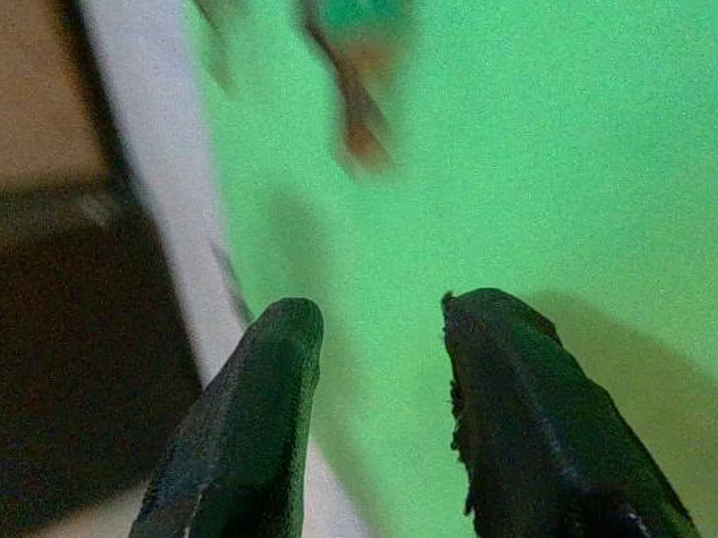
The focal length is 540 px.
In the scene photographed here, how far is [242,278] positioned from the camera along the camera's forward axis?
36.4 centimetres

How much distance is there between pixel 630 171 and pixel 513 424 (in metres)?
0.045

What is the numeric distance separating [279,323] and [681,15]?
0.239 feet

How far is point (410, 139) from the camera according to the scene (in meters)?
0.134

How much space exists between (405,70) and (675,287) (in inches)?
3.01

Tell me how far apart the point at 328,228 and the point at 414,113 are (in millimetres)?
78

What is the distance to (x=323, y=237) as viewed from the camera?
0.208 meters

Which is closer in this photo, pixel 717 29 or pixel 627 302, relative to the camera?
pixel 717 29

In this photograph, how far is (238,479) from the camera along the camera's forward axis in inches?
2.32

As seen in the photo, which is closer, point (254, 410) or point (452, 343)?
point (254, 410)

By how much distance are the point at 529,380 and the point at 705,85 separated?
47 mm

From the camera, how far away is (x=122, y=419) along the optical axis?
85.2 centimetres

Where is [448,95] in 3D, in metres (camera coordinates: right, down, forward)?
(0.020, -0.038, 0.118)

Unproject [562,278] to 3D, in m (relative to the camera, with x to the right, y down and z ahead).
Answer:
(0.039, 0.002, 0.104)

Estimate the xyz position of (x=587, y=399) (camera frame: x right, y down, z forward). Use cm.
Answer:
(2.9, 1.6, 6.8)

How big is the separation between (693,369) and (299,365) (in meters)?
0.063

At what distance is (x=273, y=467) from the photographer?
2.41 inches

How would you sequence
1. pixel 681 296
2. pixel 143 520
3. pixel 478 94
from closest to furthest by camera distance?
pixel 143 520 < pixel 681 296 < pixel 478 94

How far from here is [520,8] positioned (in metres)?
0.095

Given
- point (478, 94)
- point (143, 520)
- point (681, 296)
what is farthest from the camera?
point (478, 94)

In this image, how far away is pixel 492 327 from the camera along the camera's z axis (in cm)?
8.4

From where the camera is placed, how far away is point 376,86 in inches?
5.42

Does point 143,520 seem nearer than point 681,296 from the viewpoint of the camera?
Yes
